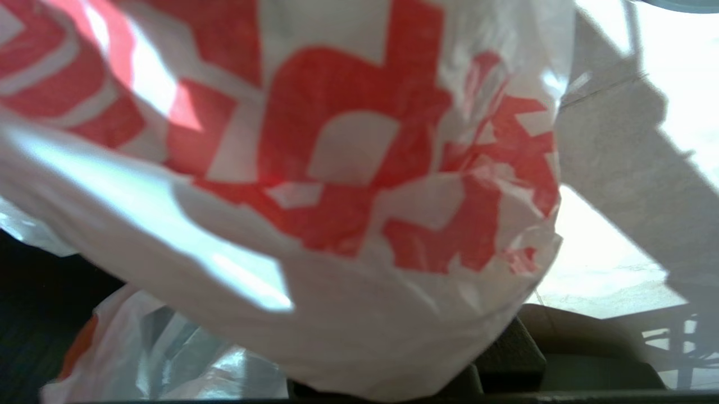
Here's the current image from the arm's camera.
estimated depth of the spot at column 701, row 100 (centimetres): 28.7
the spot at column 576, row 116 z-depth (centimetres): 30.9
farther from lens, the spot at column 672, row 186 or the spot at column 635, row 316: spot at column 635, row 316
